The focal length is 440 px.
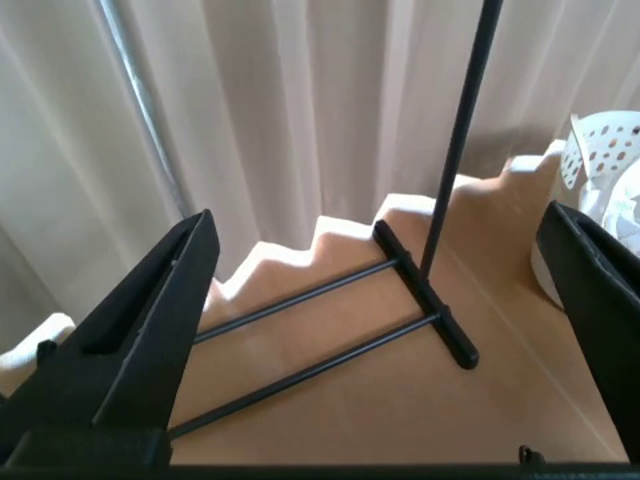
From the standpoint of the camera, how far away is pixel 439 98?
91.0 centimetres

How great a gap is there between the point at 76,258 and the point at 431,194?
2.674 feet

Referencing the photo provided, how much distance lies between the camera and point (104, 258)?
847 millimetres

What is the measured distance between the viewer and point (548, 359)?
0.873 meters

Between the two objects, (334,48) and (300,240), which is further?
(300,240)

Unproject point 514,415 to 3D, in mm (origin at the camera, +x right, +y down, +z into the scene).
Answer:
(372, 336, 805)

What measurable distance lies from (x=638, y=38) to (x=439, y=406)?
3.318 feet

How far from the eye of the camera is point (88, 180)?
0.744 metres

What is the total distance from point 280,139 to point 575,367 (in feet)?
2.451

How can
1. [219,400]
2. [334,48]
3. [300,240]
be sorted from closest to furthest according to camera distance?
[334,48]
[219,400]
[300,240]

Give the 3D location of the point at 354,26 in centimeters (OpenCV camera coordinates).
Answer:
(5.7, -35.4, 71.3)

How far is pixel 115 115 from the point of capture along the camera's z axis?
2.064 feet

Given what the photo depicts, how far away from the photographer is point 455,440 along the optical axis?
0.783 m

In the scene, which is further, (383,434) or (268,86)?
(383,434)

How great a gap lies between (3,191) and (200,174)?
0.275 m

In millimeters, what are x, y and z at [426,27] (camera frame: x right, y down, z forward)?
(200, -401, 804)

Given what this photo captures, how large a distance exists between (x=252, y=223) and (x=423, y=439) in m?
0.561

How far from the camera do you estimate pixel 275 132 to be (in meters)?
0.777

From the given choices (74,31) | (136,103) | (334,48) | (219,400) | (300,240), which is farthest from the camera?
(300,240)

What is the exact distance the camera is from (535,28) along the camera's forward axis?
2.796ft

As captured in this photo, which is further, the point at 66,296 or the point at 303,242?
the point at 303,242

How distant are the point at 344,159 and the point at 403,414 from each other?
1.753 ft

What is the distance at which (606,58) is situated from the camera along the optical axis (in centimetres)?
103.0
